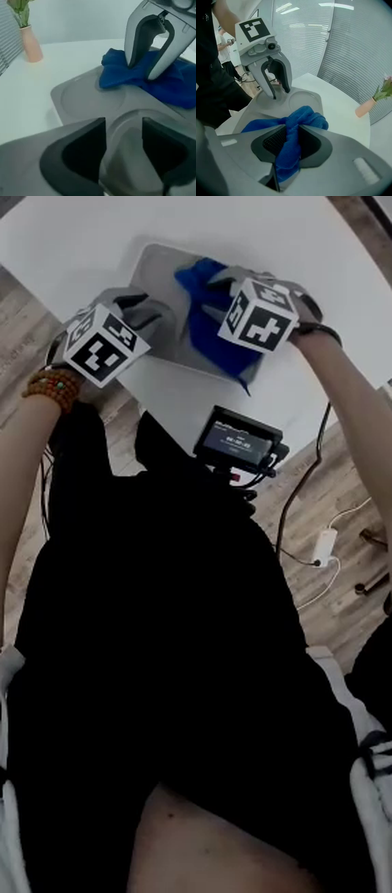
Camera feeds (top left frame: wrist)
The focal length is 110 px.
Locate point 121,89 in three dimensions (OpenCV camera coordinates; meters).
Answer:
(0.034, -0.012, 0.163)

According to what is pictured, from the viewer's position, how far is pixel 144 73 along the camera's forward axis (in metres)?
0.147

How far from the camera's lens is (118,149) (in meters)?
0.123

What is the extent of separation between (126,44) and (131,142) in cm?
13.0

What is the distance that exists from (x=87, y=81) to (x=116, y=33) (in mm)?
973

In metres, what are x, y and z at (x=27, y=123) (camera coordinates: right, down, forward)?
(-0.152, 0.062, 0.240)

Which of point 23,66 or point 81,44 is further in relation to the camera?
point 81,44

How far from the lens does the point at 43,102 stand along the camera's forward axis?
0.895 feet

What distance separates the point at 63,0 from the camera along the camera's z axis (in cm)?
70.9

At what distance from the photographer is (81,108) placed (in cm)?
14.5

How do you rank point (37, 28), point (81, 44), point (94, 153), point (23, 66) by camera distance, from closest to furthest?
point (94, 153) < point (23, 66) < point (81, 44) < point (37, 28)

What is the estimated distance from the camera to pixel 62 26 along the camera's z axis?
2.885 feet

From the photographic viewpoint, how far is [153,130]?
8.2 cm

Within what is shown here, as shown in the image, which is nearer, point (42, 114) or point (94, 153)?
point (94, 153)

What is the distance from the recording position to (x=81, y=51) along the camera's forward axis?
0.413 m

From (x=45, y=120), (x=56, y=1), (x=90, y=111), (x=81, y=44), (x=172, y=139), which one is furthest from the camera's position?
(x=56, y=1)

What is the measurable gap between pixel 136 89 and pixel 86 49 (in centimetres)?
34.0

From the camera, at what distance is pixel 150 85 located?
0.150m

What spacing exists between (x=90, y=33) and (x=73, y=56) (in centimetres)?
70.2

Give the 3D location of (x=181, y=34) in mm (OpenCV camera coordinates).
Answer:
(97, -69, 90)

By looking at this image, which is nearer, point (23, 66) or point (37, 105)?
point (37, 105)

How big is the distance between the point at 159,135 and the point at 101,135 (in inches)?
1.90

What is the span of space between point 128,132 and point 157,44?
46.5 centimetres
